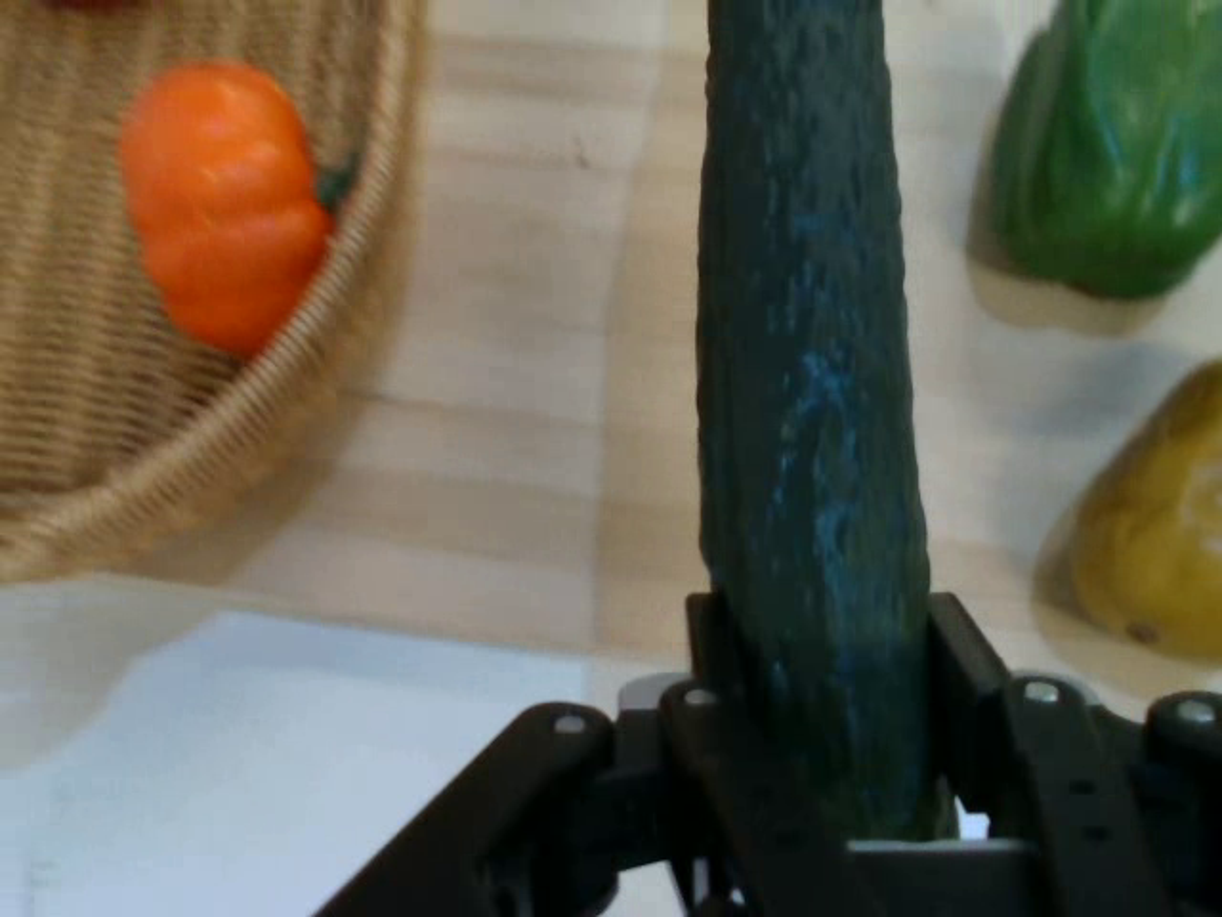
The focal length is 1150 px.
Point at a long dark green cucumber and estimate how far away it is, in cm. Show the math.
Location: (812, 520)
Opposite edges: (702, 427), (911, 411)
Size in the image = √((911 − 702)² + (427 − 411)²) = 210 px
Actual size ≈ 3.1 cm
Depth = focal length × actual size ÷ size in the image = 1150 × 3.1 ÷ 210 = 17.0 cm
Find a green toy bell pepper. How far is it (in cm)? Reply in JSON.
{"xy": [1110, 134], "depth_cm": 32.2}
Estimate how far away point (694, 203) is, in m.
0.396
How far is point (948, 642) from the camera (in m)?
0.155
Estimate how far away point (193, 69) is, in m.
0.326
